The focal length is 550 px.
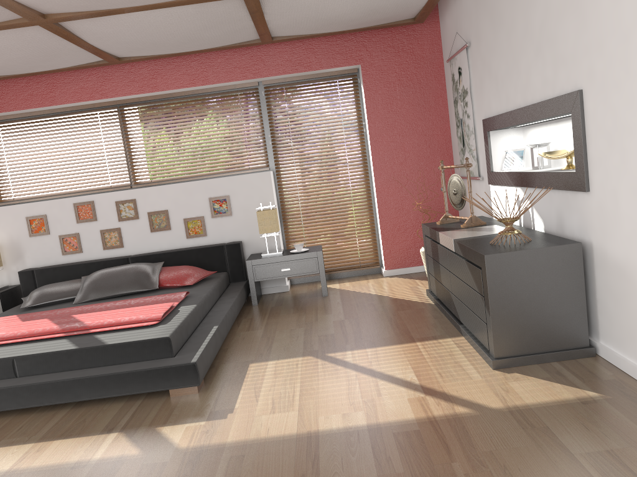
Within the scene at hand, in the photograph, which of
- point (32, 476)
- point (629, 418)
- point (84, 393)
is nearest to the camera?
point (629, 418)

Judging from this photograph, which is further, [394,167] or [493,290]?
[394,167]

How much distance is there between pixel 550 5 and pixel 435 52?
2424 mm

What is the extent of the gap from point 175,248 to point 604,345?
391cm

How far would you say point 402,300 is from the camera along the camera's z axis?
14.9 feet

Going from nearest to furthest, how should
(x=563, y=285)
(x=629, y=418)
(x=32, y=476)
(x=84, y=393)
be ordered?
(x=629, y=418) < (x=32, y=476) < (x=563, y=285) < (x=84, y=393)

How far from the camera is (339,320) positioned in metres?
4.20

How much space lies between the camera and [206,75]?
5.34 m

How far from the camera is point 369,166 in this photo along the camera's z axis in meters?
5.66

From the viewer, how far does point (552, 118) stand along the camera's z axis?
11.4 ft

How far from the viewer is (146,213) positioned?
5399mm

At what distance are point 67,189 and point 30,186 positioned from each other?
1.27 feet

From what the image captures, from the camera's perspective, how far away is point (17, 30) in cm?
383

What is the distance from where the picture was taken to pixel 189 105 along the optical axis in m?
5.54

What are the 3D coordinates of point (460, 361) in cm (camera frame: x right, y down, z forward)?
(79, 68, 306)

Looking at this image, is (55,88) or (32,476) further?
(55,88)

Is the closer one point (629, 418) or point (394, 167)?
point (629, 418)

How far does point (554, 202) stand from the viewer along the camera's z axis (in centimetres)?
323

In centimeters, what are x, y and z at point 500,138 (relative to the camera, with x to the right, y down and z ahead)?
(140, -77, 424)

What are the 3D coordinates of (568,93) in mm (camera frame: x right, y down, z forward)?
(1288, -747, 2838)

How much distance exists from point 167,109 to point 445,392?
4.18m

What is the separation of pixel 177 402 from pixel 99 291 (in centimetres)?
200

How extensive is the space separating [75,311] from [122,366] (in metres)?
1.23
